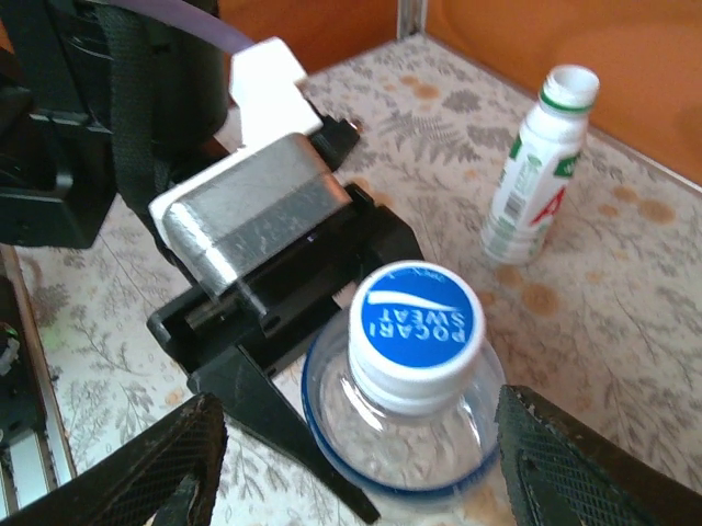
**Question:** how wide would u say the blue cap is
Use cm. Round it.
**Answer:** 3 centimetres.

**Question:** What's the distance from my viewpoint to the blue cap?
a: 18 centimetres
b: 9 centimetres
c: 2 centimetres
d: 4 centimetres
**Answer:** b

